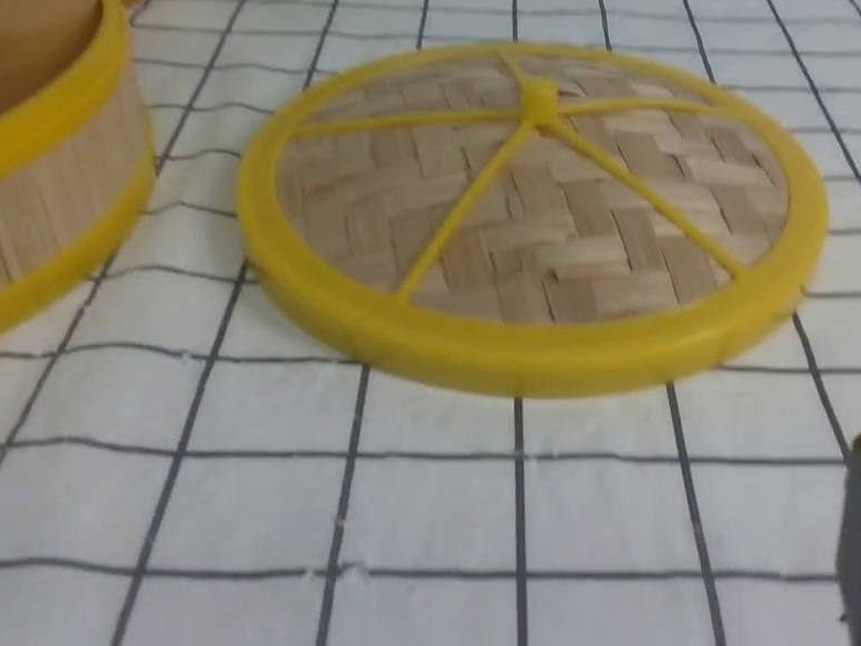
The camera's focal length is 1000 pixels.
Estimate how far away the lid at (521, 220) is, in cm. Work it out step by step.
True size: about 21.0 cm
Edges: (240, 220), (827, 220)
Apparent size = 827 - 240 = 587 px
Depth = focal length * true size / apparent size = 1000 * 21.0 / 587 = 35.8 cm
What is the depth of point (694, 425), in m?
0.303
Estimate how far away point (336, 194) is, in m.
0.358
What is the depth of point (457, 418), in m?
0.303
